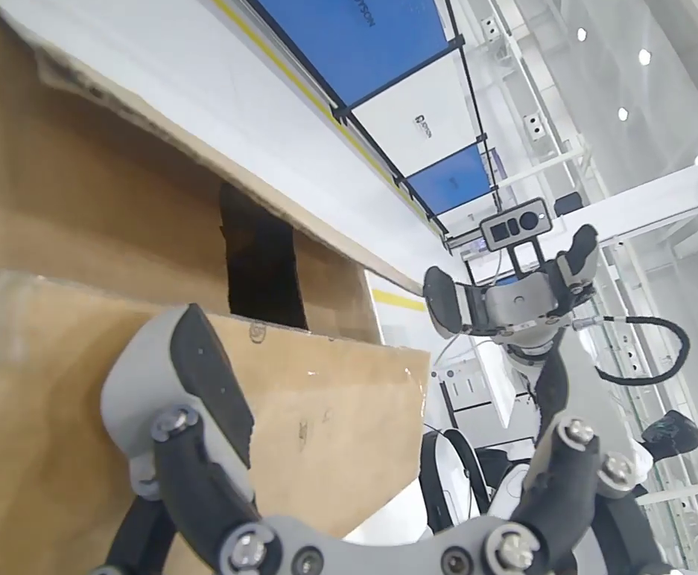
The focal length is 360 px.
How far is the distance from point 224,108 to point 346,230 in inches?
42.51

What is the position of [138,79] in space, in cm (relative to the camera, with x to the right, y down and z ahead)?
(-73.1, -71.9, 131.2)

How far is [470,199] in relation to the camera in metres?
5.301

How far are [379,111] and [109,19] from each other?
2.357 meters

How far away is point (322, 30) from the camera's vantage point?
245.6cm

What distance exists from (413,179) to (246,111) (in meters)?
2.860

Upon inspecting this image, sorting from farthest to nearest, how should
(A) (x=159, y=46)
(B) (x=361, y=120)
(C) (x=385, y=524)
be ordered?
1. (B) (x=361, y=120)
2. (A) (x=159, y=46)
3. (C) (x=385, y=524)

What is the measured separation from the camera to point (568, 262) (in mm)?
251

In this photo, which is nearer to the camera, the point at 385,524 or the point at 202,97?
the point at 385,524

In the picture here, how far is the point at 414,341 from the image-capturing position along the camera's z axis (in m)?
3.019

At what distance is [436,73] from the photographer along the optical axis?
2978 mm

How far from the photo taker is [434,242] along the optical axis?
5445 millimetres

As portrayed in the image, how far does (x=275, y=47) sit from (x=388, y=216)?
5.590 ft

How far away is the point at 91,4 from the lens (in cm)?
123.5

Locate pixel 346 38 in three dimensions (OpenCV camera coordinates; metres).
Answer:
(-0.023, -1.724, 2.542)

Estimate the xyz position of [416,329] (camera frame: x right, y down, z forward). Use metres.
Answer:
(0.622, 0.387, 3.195)

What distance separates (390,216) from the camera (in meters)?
3.739

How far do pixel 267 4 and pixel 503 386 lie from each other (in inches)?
103.16

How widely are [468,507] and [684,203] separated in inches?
237.18

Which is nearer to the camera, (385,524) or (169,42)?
(385,524)

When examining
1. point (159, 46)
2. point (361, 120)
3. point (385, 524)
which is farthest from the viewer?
point (361, 120)

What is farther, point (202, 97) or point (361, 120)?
point (361, 120)

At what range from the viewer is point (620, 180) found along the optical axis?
6.419 meters
